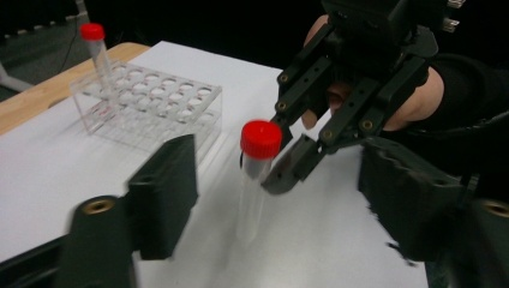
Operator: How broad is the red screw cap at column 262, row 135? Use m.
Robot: Approx. 0.020m.
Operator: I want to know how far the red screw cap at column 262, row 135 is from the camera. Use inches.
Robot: Approx. 5.2in.
